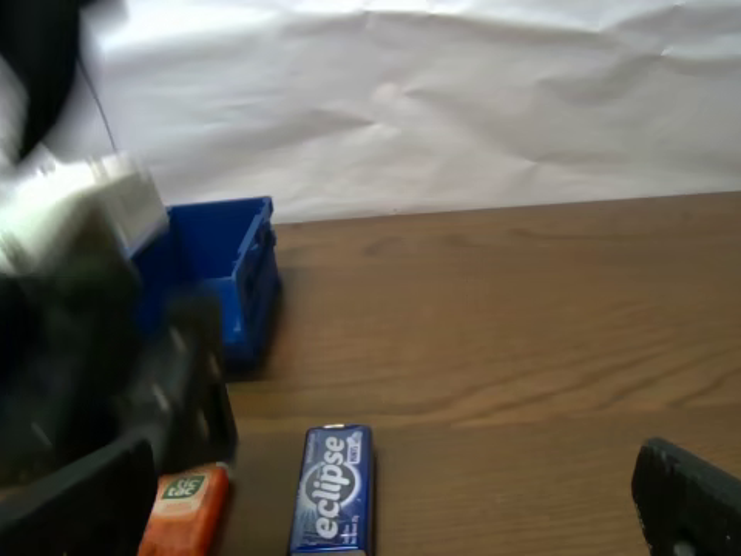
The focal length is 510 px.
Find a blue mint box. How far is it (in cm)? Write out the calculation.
Position in the image: (334, 501)
Opposite edges: (298, 489), (372, 491)
Apparent size = √((372 − 298)² + (491 − 489)²) = 74 px
Actual size ≈ 3.8 cm
Distance from the camera = focal length × actual size / apparent size = 510 × 3.8 / 74 = 26.2 cm
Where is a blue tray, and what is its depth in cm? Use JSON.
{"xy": [210, 254], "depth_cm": 48.7}
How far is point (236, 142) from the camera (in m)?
0.56
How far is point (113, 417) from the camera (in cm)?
14.8
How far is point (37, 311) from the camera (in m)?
0.15
